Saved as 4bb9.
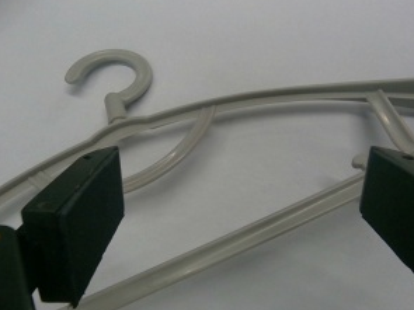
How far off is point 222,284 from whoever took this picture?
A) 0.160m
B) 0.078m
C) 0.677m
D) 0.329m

A)

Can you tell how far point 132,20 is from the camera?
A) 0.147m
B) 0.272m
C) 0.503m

B)

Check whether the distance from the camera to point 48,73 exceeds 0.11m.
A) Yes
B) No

A)

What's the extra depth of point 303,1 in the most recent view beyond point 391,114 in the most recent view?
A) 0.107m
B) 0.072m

B)

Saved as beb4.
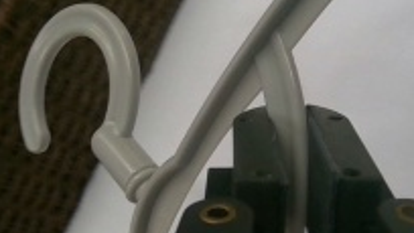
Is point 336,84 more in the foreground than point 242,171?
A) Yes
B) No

B)

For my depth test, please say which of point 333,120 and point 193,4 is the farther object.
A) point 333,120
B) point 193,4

B)

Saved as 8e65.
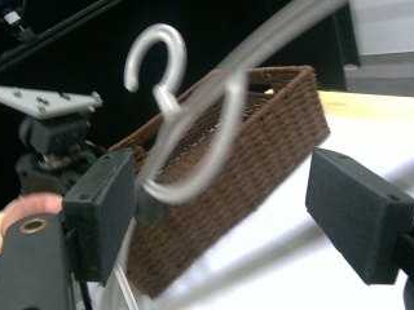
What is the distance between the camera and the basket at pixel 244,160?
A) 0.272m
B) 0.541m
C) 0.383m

C)

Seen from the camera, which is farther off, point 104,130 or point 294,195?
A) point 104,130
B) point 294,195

A)

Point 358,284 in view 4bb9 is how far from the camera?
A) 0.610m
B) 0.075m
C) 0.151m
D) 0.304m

C)

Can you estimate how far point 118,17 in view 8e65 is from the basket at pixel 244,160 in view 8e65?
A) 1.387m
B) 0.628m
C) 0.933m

C)

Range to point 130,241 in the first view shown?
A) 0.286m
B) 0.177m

B)

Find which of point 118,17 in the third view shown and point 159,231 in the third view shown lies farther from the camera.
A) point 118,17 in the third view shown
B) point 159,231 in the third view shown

A)

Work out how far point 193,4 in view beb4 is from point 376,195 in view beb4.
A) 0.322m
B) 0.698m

A)

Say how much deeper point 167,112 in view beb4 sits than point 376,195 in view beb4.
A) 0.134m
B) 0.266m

B)

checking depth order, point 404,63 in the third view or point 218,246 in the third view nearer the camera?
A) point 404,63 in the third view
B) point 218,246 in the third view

B)

